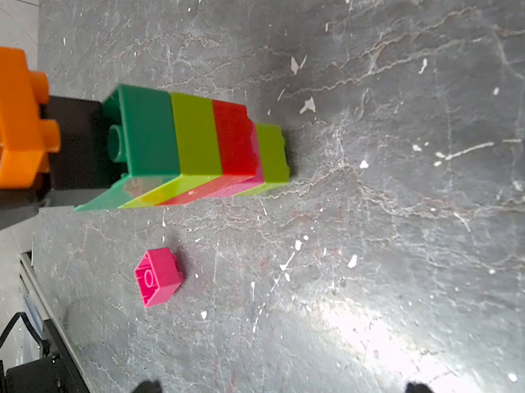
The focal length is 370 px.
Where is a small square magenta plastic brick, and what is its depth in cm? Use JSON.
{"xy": [159, 276], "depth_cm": 27.9}
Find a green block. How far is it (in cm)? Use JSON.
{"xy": [137, 108], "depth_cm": 13.1}
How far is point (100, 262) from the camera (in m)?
0.424
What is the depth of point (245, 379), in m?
0.244
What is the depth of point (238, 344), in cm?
24.9
